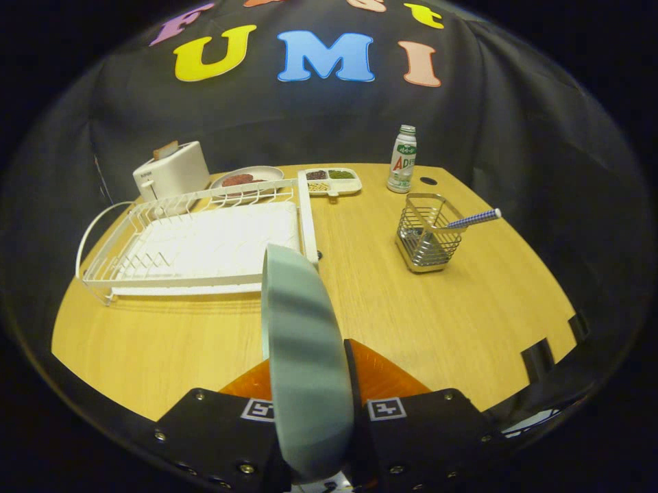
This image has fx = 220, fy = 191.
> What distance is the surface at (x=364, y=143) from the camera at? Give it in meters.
0.807
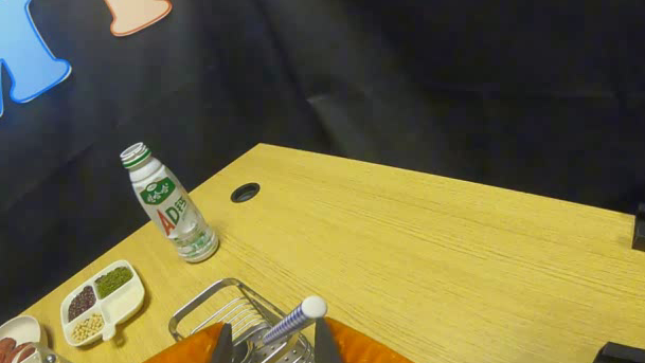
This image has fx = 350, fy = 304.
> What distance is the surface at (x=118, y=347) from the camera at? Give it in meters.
0.345
